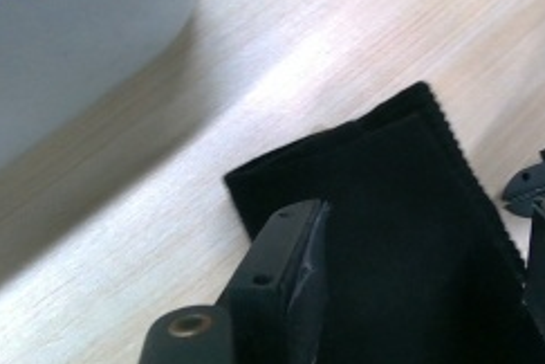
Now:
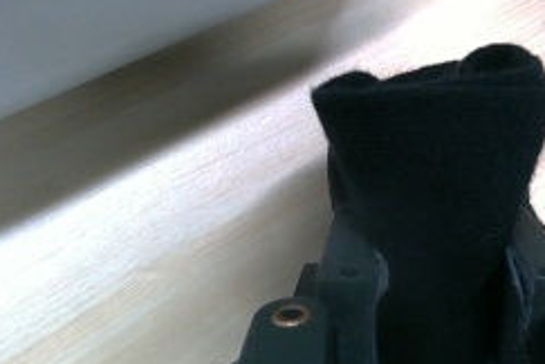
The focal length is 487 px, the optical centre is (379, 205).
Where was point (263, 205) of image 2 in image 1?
[118, 325]
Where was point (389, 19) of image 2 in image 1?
[230, 91]
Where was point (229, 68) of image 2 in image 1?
[53, 193]
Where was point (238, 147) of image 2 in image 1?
[78, 271]
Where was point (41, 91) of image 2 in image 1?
out of view
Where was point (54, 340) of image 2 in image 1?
out of view
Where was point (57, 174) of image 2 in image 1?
out of view
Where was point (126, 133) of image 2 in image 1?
out of view
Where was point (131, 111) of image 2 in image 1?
out of view
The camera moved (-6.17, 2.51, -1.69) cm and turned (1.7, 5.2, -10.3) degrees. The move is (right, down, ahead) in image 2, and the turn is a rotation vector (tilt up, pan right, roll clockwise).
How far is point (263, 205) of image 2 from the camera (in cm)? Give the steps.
Same point in image 1: (118, 325)
Lens distortion: small
With the camera's turn undone = (118, 325) rotated by (-1.7, -5.2, 10.3) degrees = (36, 292)
Shift in x = 36 − 263 = -227 px
Pixels from centre = 36 − 379 = -343 px
Depth = (focal length × move right − pixels from centre × move ahead) ÷ shift = (487 × (-6.17) − (-343) × (-1.69)) ÷ (-227) = (-3004.79 − 579.67) ÷ (-227) = -3584.46 ÷ (-227) = 15.8 cm
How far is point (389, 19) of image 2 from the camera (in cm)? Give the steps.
Same point in image 1: (230, 91)
Lens distortion: small
With the camera's turn undone = (230, 91) rotated by (-1.7, -5.2, 10.3) degrees = (204, 74)
Shift in x = 204 − 389 = -185 px
Pixels from centre = 204 − 379 = -175 px
Depth = (focal length × move right − pixels from centre × move ahead) ÷ shift = (487 × (-6.17) − (-175) × (-1.69)) ÷ (-185) = (-3004.79 − 295.75) ÷ (-185) = -3300.54 ÷ (-185) = 17.8 cm
